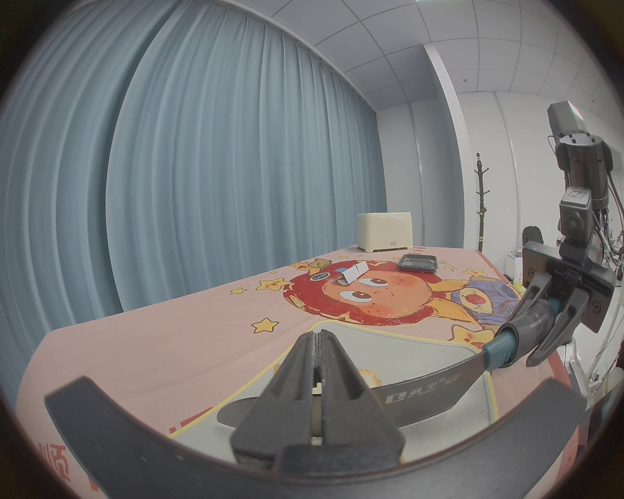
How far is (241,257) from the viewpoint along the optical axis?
89.6 centimetres

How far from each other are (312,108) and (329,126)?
0.27 m

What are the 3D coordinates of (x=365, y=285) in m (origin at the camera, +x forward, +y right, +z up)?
(0.340, 0.112, -0.078)

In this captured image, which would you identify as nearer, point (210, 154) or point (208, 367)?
point (208, 367)

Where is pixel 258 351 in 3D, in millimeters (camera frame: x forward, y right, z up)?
(166, -60, -116)

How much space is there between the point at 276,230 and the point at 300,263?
600mm

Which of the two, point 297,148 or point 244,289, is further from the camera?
point 297,148

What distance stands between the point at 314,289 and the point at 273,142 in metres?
1.08

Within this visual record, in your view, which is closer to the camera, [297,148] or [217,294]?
[217,294]

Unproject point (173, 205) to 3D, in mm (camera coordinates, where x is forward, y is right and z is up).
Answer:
(664, -666, 205)

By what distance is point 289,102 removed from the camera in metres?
1.06

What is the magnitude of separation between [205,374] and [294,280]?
0.29m

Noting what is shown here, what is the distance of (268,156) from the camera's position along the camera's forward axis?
1.00m

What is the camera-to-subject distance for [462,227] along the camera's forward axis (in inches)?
71.21

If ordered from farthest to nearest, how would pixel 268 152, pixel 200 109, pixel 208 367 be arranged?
pixel 268 152, pixel 200 109, pixel 208 367

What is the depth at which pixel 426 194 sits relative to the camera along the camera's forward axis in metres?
2.31

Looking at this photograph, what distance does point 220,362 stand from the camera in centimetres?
14.4

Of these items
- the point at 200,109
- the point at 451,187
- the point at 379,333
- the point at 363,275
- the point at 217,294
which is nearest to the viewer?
the point at 379,333

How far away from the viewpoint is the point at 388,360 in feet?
0.45

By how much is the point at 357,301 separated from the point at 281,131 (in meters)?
1.22

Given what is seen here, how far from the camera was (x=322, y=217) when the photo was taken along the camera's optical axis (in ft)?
4.67

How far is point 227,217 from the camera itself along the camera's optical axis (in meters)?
0.84

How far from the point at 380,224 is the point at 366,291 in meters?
0.42
